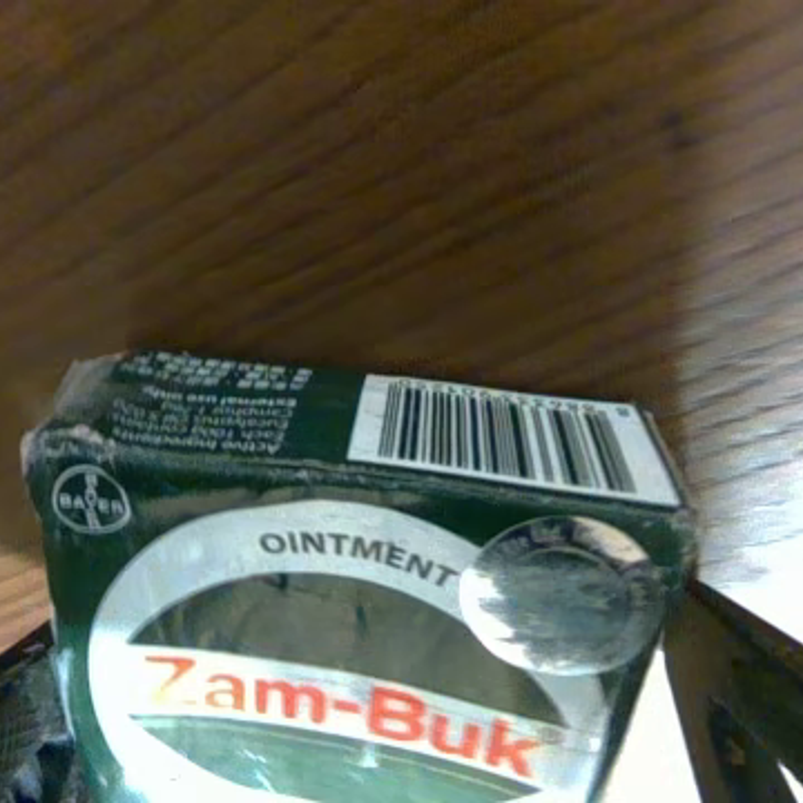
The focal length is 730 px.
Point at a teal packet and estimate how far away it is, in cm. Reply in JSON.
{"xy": [371, 556], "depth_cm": 6.9}
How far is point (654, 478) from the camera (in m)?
0.07
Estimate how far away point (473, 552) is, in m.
0.07
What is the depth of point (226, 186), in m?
0.08
